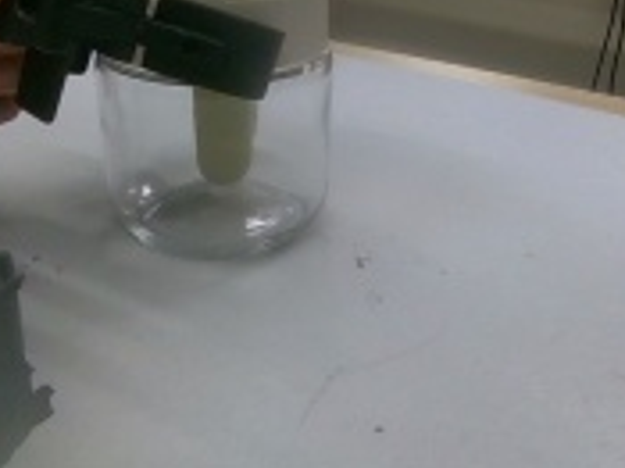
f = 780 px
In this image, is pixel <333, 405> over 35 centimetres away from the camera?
nope
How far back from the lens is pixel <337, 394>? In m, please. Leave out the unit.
0.217
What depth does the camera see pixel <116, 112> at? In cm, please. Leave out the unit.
26.2
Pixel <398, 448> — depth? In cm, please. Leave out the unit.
20.0
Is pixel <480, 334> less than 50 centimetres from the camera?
yep
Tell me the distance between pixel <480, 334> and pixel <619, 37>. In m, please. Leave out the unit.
1.352
